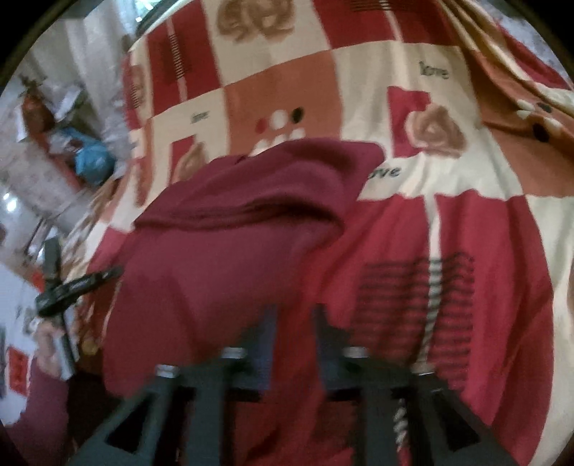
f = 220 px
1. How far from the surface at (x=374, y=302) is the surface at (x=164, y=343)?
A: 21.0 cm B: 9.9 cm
A
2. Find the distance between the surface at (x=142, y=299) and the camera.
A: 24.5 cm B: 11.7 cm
A
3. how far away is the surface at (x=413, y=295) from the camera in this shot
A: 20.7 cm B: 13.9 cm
B
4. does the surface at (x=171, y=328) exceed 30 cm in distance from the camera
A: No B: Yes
A
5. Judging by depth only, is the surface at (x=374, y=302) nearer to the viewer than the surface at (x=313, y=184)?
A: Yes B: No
A
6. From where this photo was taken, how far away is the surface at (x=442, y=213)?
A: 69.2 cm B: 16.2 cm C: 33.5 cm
B
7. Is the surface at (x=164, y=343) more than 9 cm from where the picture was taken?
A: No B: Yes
B
